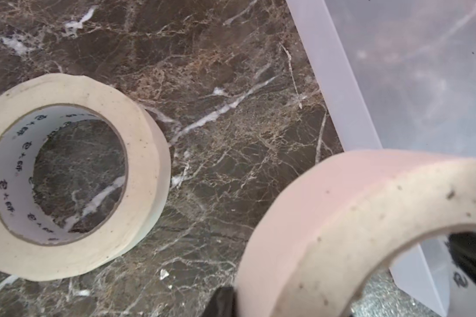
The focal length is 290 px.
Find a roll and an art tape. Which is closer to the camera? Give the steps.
Roll: pixel (16, 237), depth ≈ 16.9 cm
Art tape: pixel (369, 202), depth ≈ 6.7 cm
Depths: 6.7 < 16.9
Closer to the camera: art tape
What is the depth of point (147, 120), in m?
0.192
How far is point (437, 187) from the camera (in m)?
0.072
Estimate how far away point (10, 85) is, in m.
0.213
